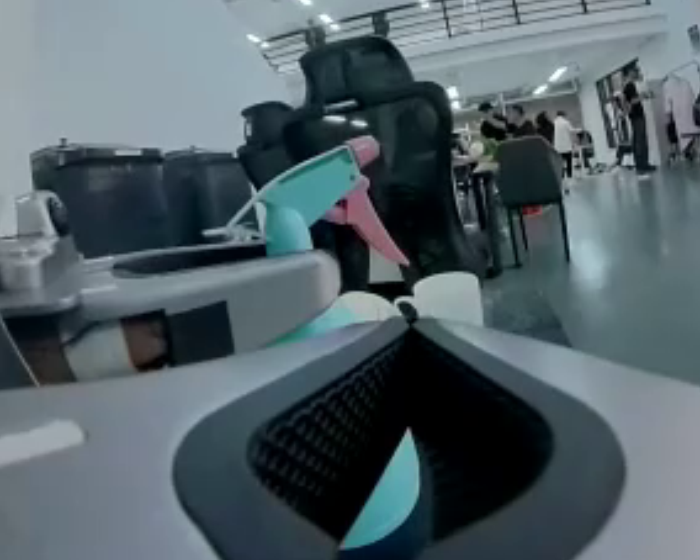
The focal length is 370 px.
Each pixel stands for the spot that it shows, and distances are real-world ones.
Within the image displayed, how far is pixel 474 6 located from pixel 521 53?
118.2 cm

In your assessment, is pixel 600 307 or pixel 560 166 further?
pixel 560 166

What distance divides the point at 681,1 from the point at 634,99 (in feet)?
5.69

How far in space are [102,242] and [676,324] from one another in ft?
7.52

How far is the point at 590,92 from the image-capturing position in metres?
5.18

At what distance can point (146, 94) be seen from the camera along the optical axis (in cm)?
211.1

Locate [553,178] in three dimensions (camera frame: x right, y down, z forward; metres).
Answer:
(1.118, -0.505, 1.808)

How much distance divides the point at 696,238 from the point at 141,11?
4.09 metres

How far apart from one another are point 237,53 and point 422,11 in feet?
12.74

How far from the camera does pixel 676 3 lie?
10.069 feet

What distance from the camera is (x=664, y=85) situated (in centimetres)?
365.3

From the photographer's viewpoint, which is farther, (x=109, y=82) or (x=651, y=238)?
(x=651, y=238)

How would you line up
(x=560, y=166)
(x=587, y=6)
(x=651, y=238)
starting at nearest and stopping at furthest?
1. (x=560, y=166)
2. (x=651, y=238)
3. (x=587, y=6)

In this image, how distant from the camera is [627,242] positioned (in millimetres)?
2174

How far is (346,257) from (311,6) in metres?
6.78

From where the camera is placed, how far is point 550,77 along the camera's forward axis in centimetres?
538.6

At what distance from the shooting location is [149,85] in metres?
2.13

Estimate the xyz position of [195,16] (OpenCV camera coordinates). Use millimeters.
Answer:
(-1457, -2132, 2633)

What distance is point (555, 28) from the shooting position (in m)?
4.20

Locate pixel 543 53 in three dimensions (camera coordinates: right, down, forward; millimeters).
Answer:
(3094, -3502, 4642)

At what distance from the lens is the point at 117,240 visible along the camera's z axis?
148.8 cm

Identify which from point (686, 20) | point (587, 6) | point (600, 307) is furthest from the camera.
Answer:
point (587, 6)
